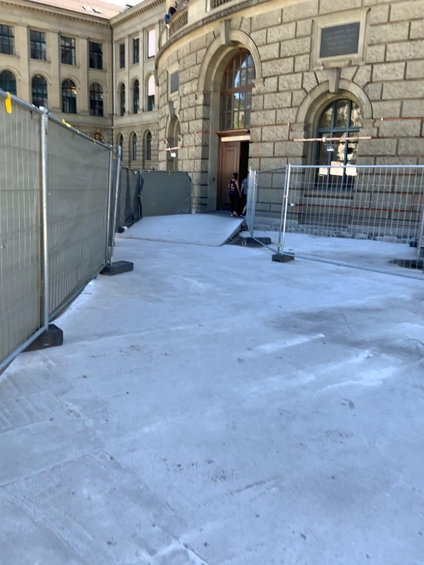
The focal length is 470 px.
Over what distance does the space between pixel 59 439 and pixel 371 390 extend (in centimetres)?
225

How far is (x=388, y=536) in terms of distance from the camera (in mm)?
2020

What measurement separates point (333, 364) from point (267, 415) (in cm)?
122

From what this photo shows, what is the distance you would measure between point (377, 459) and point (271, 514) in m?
0.81

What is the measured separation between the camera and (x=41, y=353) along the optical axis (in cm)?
390

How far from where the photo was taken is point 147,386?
11.2 ft

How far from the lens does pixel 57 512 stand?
6.72 ft

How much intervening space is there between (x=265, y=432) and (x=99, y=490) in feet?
3.46

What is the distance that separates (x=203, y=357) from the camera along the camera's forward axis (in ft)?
13.3

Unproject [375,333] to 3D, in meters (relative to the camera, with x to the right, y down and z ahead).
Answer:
(1.70, 0.55, 4.95)

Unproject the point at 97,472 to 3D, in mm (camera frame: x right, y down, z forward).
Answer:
(-576, 954, 2350)

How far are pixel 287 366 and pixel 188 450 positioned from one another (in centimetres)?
157

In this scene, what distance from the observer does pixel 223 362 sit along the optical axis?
157 inches

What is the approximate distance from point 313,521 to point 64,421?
1.54 m

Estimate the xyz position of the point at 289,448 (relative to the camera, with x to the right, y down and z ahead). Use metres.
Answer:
(0.43, 0.95, 2.68)

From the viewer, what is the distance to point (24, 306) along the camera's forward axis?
375cm

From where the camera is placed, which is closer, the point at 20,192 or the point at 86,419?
the point at 86,419

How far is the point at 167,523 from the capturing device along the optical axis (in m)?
2.03

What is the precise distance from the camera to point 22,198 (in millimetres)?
3512
